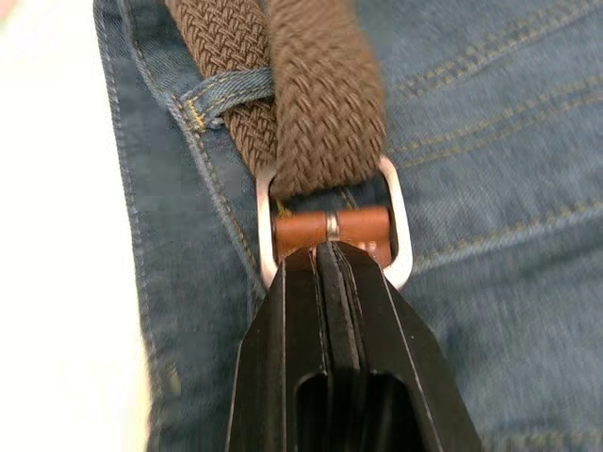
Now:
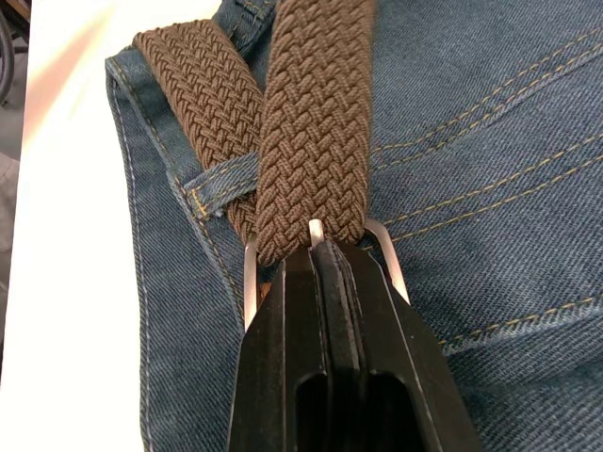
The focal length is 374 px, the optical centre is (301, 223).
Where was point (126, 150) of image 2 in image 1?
[109, 70]
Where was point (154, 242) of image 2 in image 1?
[142, 165]
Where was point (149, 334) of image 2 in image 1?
[142, 251]
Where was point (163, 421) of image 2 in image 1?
[165, 328]
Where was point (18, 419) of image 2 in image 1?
out of view
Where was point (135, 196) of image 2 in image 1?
[120, 119]
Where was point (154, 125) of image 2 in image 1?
[141, 49]
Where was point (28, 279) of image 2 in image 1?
out of view
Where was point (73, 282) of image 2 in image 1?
[41, 209]
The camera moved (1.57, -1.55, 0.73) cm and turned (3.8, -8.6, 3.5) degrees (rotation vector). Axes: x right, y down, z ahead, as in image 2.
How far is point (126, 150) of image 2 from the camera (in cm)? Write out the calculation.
In image 1: (109, 70)
Lens distortion: small
With the camera's turn undone = (109, 70) rotated by (-3.8, 8.6, -3.5) degrees = (171, 116)
Disparity in x = 171 - 126 = 45 px
Pixels from centre = 171 - 301 = -130 px
Depth = (focal length * move right - pixels from centre * move ahead) / disparity = (374 * 1.57 - (-130) * 0.73) / 45 = (587.18 - (-94.9)) / 45 = 682.08 / 45 = 15.2 cm
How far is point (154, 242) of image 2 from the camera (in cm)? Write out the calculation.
In image 1: (142, 165)
Lens distortion: small
With the camera's turn undone = (142, 165) rotated by (-3.8, 8.6, -3.5) degrees = (203, 200)
Disparity in x = 203 - 154 = 49 px
Pixels from centre = 203 - 301 = -98 px
Depth = (focal length * move right - pixels from centre * move ahead) / disparity = (374 * 1.57 - (-98) * 0.73) / 49 = (587.18 - (-71.54)) / 49 = 658.72 / 49 = 13.4 cm
